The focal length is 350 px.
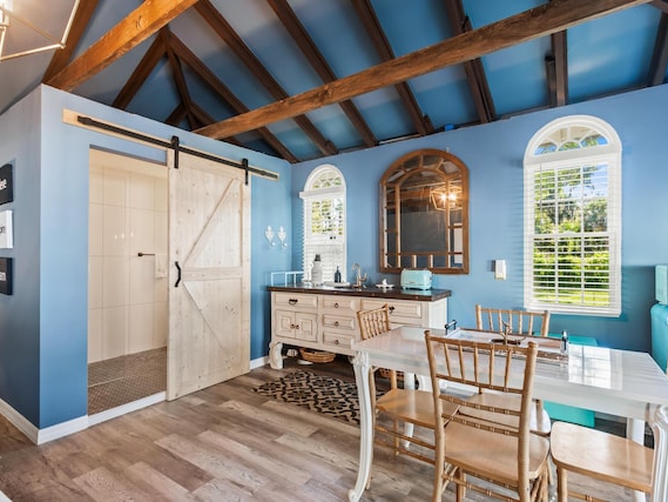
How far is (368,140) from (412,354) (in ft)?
10.1

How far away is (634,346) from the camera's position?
3.00m

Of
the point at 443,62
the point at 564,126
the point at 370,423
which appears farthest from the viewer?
the point at 564,126

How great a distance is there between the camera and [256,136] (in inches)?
198

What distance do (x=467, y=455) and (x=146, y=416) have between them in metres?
2.78

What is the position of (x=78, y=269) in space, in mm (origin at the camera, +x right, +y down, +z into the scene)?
(-2126, 155, 2902)

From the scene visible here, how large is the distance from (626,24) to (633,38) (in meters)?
0.15

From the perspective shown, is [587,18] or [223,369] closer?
[587,18]

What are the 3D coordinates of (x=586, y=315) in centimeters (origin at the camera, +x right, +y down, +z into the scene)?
(228, 58, 316)

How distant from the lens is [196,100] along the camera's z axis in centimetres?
446

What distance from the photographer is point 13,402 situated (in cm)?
298

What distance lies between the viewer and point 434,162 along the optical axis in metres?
3.95

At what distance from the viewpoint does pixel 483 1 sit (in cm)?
277

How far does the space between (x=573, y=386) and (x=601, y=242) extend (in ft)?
7.28

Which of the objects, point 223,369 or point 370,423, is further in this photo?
point 223,369

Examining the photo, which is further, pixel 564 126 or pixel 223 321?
pixel 223 321

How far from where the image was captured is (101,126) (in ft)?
9.86

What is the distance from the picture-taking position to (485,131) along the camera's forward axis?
3.64m

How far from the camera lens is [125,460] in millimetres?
2432

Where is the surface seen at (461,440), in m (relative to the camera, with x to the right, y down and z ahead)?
(0.63, 0.93, 1.72)

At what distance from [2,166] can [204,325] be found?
7.67ft

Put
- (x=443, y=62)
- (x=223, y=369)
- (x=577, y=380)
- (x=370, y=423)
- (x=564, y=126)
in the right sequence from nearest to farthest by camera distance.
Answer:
(x=577, y=380)
(x=370, y=423)
(x=443, y=62)
(x=564, y=126)
(x=223, y=369)

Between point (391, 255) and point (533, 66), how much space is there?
2308 millimetres
